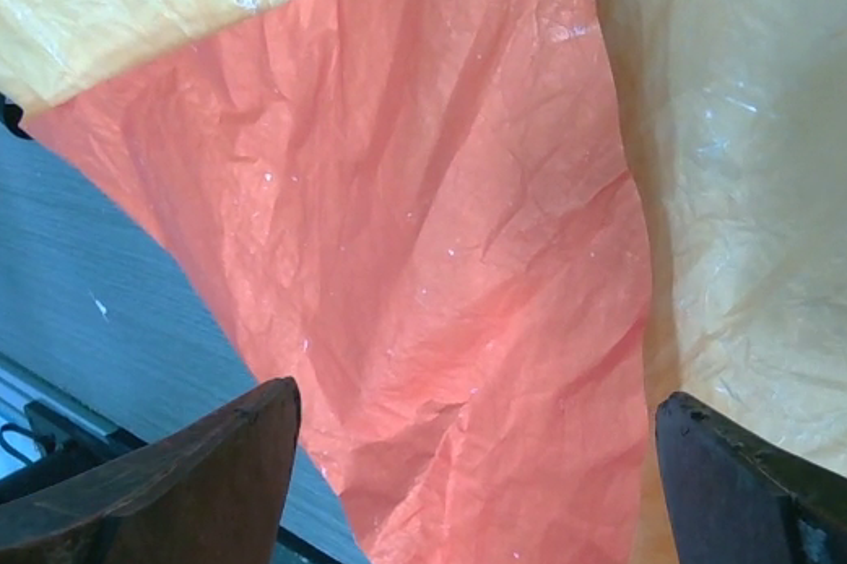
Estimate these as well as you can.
Q1. In the direction the gripper is pointing, how far off is the paper at column 447, row 216? Answer in a sentence.
A1. The forward offset of the paper at column 447, row 216 from the gripper's fingertips along the approach axis is 6.9 centimeters.

Q2. What's the left-right separation from the fingertips to the paper at column 447, row 216? Answer in a sentence.
A2. In the left-right direction, the paper at column 447, row 216 is displaced from the claw by 0.9 centimeters to the left.

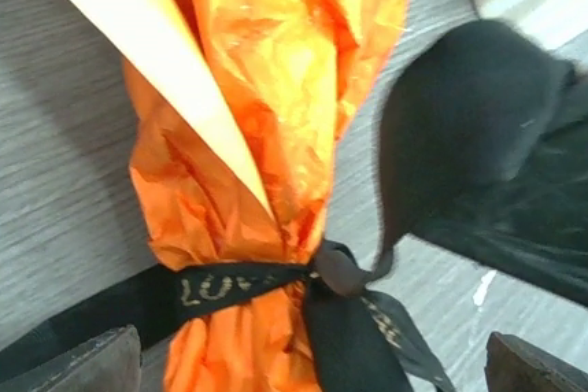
Q3. In the direction the gripper is pointing, how far off is the bouquet at column 269, row 110? Answer in a sentence.
A3. The forward offset of the bouquet at column 269, row 110 from the gripper's fingertips along the approach axis is 5.5 centimeters.

Q4. What's the left-right separation from the fingertips to the bouquet at column 269, row 110? Answer in a sentence.
A4. In the left-right direction, the bouquet at column 269, row 110 is displaced from the claw by 1.1 centimeters to the left.

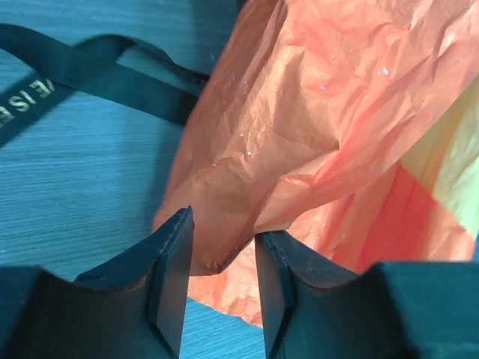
Q5. In the direction the gripper is pointing, how far off is the black ribbon at column 0, row 112? Answer in a sentence.
A5. The forward offset of the black ribbon at column 0, row 112 from the gripper's fingertips along the approach axis is 7.3 centimeters.

Q6. What's the left-right separation from the fingertips to the black ribbon at column 0, row 112? Answer in a sentence.
A6. In the left-right direction, the black ribbon at column 0, row 112 is displaced from the claw by 13.3 centimeters to the left.

